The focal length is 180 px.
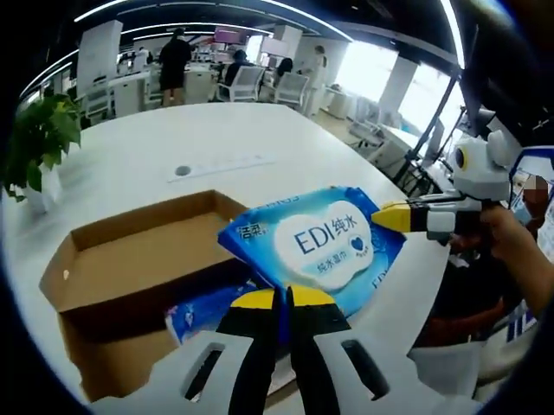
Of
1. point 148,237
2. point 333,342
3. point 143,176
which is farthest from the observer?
point 143,176

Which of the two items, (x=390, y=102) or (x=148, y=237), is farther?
(x=390, y=102)

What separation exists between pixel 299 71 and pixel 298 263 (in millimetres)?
3475

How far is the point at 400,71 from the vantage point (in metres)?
2.927

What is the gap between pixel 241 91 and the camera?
2113 millimetres

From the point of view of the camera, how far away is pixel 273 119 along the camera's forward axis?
77.8 cm

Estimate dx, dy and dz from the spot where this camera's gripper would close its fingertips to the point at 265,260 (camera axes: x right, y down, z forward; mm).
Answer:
(-9, -15, -10)

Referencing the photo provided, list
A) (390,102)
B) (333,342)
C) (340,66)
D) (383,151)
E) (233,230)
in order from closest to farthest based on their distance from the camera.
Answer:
(333,342) < (233,230) < (383,151) < (390,102) < (340,66)

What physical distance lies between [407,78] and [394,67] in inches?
17.51

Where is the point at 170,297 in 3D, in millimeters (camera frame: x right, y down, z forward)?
(-128, 104, 157)

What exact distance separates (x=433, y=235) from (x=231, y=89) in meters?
2.525

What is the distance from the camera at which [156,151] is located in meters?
0.415

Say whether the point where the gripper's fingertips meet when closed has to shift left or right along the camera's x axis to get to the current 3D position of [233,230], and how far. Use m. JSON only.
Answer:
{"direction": "left", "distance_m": 0.031}

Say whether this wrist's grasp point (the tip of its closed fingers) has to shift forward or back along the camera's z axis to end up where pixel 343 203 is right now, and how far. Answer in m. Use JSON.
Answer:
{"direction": "forward", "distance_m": 0.057}

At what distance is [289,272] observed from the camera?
11.5 cm

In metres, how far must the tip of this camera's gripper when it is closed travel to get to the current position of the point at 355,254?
0.071

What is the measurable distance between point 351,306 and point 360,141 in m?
2.929

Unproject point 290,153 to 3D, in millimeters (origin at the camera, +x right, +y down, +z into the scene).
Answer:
(21, -168, 570)

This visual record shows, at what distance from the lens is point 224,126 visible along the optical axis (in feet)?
1.993

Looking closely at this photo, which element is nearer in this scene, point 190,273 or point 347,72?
point 190,273

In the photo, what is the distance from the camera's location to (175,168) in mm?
387

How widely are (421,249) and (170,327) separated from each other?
0.597 m

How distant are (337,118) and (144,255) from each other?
4969 mm

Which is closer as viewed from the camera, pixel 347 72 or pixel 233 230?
pixel 233 230

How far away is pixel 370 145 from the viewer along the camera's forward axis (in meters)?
2.400

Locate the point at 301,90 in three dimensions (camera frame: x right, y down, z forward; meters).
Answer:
(0.284, -1.851, 2.500)

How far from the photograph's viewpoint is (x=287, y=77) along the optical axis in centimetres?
229.8
